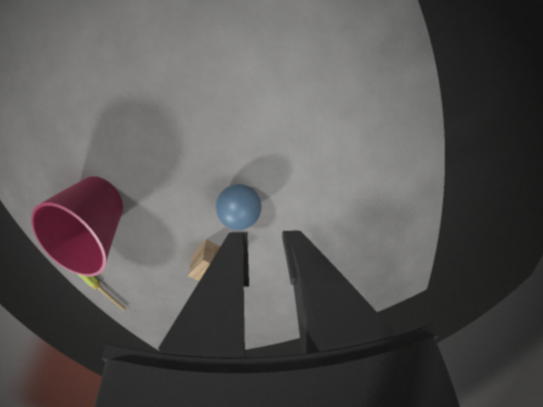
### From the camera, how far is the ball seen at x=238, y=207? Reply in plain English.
It's about 0.199 meters away.

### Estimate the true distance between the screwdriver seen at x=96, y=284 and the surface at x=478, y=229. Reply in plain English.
About 2.348 meters apart.

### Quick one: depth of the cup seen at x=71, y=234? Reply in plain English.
Close to 0.196 meters.

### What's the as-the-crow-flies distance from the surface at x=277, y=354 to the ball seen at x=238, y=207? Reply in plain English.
roughly 2.482 meters

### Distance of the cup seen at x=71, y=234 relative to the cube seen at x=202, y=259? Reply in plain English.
Just about 0.155 meters.

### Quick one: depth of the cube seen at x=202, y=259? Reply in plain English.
About 0.237 meters.

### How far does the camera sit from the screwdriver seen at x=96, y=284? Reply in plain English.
Depth: 0.279 meters.

